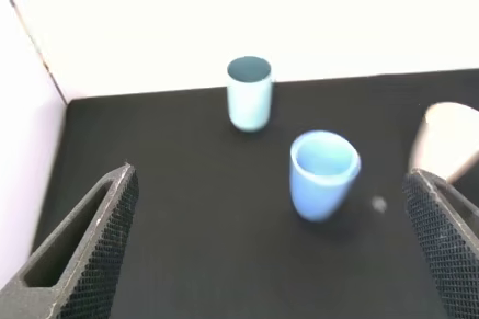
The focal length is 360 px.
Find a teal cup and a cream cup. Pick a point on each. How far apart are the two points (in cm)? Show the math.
Teal cup: pixel (249, 93), depth ≈ 50.8 cm
Cream cup: pixel (455, 137), depth ≈ 42.7 cm
Difference in the image plane ≈ 25.9 cm
Depth difference = 50.8 − 42.7 = 8.1 cm
Distance = √(difference in the image plane² + depth difference²) = √(25.9² + 8.1²) = 27.1 cm
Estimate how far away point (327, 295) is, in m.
0.422
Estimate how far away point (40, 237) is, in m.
0.485
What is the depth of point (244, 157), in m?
0.553
